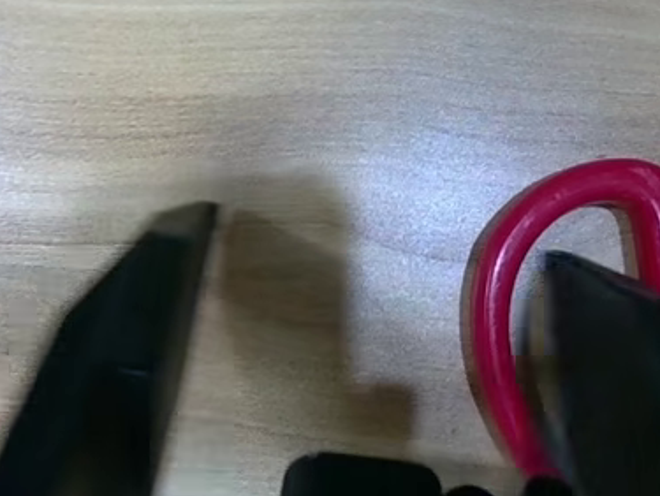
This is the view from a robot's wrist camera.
Between the spot at pixel x=419, y=442 and the spot at pixel x=606, y=310, the one more in the foreground is the spot at pixel x=606, y=310.
The spot at pixel x=453, y=433 lies at roughly 5.0 inches from the camera.
Relative to the camera, the spot at pixel x=565, y=440 is deeper than the spot at pixel x=111, y=408 by 1.1 inches.
Relative to the camera, the spot at pixel x=402, y=268 sits at a depth of 5.0 inches.
